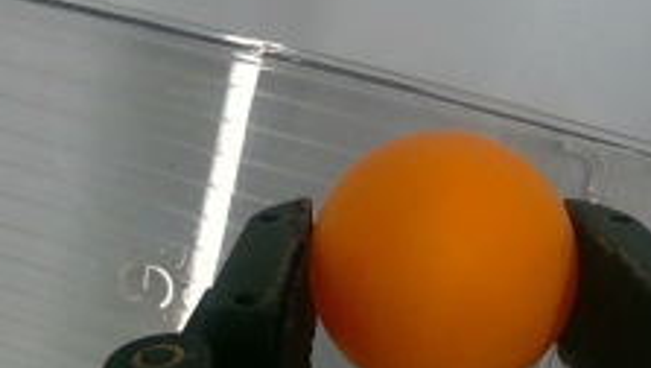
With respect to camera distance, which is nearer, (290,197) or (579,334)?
(579,334)

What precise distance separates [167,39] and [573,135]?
12.1 cm

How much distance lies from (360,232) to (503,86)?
0.365 ft

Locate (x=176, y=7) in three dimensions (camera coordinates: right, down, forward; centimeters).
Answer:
(-4.3, -5.2, 19.3)

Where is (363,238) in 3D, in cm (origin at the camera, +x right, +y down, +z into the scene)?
(0.5, 0.6, 7.6)

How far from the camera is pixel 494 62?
17.2 centimetres

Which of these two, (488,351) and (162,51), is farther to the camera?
(162,51)

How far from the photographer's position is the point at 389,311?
0.237 ft

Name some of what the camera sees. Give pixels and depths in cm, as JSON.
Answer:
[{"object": "orange ball", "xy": [442, 264], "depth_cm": 7.0}]

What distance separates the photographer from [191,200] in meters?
0.20

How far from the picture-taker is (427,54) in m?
0.18

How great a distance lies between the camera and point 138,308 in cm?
20.8

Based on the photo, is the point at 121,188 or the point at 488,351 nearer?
the point at 488,351

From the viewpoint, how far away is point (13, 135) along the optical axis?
211 millimetres

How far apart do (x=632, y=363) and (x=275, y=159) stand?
13.8 centimetres

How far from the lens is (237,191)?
19.5 centimetres

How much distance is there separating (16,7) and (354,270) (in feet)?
0.57

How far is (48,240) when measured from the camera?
0.21 m
